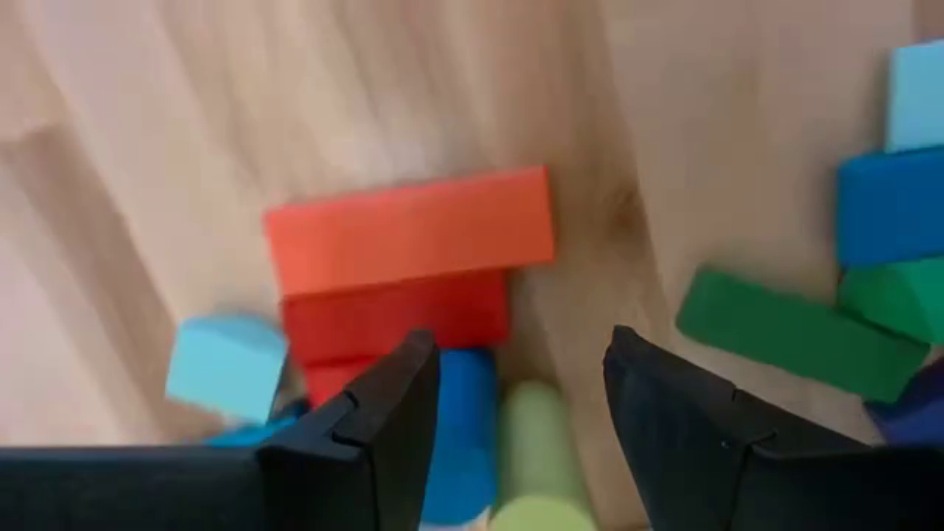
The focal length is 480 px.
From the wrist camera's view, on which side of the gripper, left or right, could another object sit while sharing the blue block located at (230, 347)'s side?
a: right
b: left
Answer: b
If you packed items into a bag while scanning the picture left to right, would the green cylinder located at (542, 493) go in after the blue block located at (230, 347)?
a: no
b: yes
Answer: b
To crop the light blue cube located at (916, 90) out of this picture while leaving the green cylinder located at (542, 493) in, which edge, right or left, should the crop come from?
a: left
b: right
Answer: b
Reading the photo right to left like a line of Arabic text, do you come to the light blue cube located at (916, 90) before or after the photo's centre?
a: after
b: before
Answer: b
